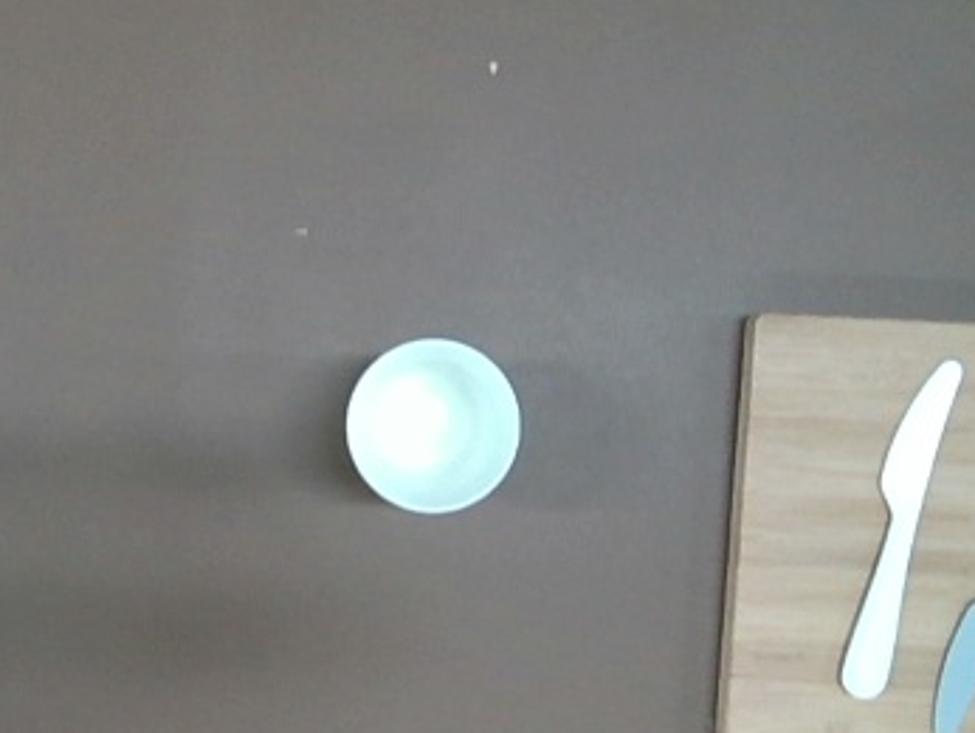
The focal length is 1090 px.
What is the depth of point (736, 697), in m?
0.552
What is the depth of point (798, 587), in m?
0.546
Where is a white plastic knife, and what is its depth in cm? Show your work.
Location: (908, 466)
Endpoints: (855, 694), (934, 371)
Size in the image = sqrt((934 - 855)^2 + (694 - 371)^2) = 333 px
True size ≈ 16.6 cm
Distance from the camera = focal length * true size / size in the image = 1090 * 16.6 / 333 = 54.3 cm
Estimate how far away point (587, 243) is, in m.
0.554
